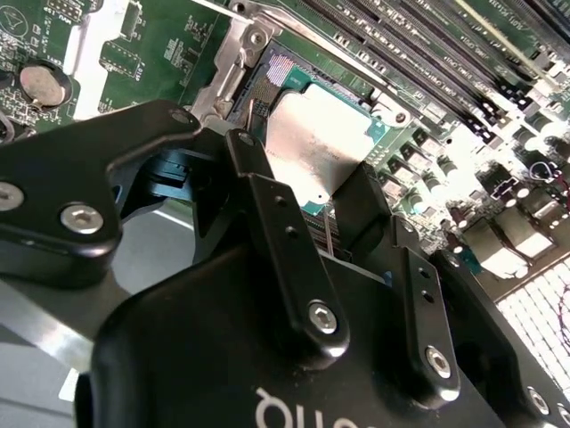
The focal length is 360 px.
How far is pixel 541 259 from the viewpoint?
205mm

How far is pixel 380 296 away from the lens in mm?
94

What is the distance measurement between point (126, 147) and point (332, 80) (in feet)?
0.38

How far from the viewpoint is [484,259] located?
20.9 cm

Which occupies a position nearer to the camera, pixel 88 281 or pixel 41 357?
pixel 88 281

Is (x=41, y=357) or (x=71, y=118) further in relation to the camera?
(x=71, y=118)

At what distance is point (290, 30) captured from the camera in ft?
0.52

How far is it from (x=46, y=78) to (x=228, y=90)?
0.286 feet

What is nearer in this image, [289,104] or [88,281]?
[88,281]

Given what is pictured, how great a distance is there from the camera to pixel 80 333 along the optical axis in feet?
0.20

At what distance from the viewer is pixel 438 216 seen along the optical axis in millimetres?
225

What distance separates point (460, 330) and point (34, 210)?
117 mm

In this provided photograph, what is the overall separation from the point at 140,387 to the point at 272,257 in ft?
0.11

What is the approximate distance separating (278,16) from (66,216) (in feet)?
0.43

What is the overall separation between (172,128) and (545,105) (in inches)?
7.35

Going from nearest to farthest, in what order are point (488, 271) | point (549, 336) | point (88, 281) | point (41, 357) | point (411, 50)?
1. point (88, 281)
2. point (41, 357)
3. point (411, 50)
4. point (549, 336)
5. point (488, 271)

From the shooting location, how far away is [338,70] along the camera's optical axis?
169mm

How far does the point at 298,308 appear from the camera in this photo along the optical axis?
0.07 metres

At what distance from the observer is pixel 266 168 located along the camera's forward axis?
0.357ft

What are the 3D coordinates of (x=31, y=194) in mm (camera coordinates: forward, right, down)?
(63, -45, -3)

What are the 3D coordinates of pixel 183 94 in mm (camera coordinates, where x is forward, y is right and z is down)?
(178, -50, -60)

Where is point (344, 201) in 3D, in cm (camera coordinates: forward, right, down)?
(15.9, 2.7, -0.5)

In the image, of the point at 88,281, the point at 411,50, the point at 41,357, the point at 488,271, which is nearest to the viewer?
the point at 88,281
